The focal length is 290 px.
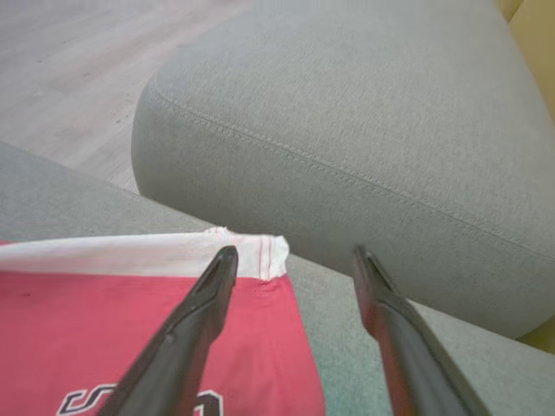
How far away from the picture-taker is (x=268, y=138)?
296mm

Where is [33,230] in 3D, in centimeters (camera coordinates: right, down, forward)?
(-14.1, 1.3, 16.6)

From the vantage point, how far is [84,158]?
2.247 feet

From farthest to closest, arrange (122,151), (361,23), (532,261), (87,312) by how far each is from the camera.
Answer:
(122,151), (361,23), (532,261), (87,312)

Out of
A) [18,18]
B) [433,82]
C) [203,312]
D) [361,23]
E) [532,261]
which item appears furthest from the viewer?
[18,18]

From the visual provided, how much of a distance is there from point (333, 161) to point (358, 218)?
0.06 meters

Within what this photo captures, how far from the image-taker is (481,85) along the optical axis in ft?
1.30

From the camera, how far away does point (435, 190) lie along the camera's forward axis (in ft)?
0.90

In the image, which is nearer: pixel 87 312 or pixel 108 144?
pixel 87 312

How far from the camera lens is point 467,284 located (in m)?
0.28

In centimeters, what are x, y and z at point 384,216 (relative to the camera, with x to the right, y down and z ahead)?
(10.7, 0.8, 28.1)

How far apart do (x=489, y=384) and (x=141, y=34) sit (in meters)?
1.35

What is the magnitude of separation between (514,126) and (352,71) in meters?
0.22

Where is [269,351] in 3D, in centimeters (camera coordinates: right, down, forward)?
(-0.4, 6.5, 12.5)

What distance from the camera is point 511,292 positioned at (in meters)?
0.28

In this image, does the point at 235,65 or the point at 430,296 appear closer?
the point at 430,296

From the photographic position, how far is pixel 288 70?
333 millimetres

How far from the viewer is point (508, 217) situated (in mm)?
266

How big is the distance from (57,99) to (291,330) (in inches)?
37.92

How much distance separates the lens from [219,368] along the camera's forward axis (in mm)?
112

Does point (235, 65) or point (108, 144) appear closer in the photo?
point (235, 65)

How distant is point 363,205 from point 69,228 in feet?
0.78

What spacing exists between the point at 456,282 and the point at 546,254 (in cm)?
9.1
